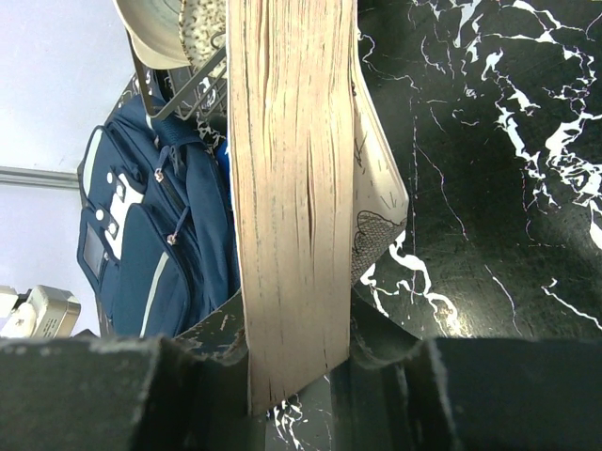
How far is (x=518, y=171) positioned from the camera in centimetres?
26.1

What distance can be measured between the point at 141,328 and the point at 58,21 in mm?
486

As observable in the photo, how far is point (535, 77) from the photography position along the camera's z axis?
25.6 centimetres

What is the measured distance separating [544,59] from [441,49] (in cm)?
7.8

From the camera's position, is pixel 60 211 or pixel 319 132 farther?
pixel 60 211

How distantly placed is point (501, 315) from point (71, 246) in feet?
2.925

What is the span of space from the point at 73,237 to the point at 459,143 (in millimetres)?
873

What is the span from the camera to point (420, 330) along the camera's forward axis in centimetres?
30.8

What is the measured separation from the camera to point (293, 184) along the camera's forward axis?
0.272 ft

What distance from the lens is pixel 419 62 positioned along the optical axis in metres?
0.313

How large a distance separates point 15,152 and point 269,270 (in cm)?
94.7

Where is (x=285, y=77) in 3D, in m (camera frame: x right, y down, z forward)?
(-0.004, -0.034, 0.082)

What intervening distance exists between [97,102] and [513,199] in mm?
765

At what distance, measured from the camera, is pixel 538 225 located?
0.253 metres

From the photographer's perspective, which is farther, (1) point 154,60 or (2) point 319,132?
(1) point 154,60

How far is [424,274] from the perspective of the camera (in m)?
0.306

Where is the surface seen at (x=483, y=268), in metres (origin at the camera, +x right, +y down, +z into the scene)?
(0.135, 0.029, 0.276)

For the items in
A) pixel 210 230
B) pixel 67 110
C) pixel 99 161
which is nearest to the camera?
pixel 210 230

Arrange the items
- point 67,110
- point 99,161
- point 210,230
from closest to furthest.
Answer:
1. point 210,230
2. point 99,161
3. point 67,110

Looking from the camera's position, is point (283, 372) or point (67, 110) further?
point (67, 110)

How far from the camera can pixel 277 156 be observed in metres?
0.082

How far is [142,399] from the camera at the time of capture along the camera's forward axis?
34mm

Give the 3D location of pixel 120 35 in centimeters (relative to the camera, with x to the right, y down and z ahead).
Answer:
(-30.8, -32.5, 60.9)
